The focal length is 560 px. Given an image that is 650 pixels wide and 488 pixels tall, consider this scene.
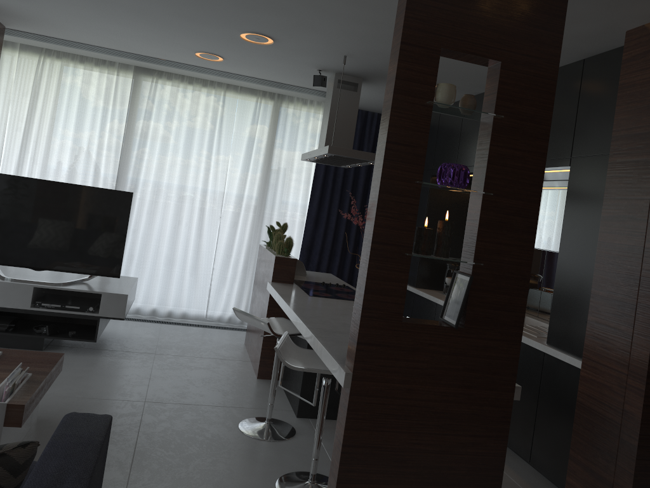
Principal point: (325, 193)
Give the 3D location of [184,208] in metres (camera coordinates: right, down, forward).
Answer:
(-1.49, 0.16, 5.96)

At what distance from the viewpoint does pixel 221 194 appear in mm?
6027

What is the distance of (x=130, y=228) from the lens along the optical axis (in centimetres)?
584

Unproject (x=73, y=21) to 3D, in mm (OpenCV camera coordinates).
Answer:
(-1984, -1355, 4420)

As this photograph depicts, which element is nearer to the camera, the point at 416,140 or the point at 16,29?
the point at 416,140

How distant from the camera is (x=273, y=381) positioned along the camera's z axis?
343cm

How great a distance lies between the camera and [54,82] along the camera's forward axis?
18.7ft

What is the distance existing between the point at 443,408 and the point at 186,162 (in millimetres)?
4264

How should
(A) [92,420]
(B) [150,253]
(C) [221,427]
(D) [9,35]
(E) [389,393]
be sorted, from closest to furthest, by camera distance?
(A) [92,420] < (E) [389,393] < (C) [221,427] < (D) [9,35] < (B) [150,253]

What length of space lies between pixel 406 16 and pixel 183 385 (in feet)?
9.88

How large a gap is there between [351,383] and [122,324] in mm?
3855

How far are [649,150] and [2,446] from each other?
2832 mm

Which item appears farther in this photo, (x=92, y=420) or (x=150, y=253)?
(x=150, y=253)

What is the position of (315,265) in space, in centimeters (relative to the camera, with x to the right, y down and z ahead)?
(-10, 79, 620)

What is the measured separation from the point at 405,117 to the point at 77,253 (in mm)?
3278

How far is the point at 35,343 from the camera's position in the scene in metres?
4.26

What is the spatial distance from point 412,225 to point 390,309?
0.35 metres

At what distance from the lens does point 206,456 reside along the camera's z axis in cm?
296

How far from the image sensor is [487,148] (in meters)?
2.35

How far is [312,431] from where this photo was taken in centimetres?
350

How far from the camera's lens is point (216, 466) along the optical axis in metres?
2.87

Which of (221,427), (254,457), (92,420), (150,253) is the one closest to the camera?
(92,420)

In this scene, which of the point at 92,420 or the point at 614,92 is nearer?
the point at 92,420
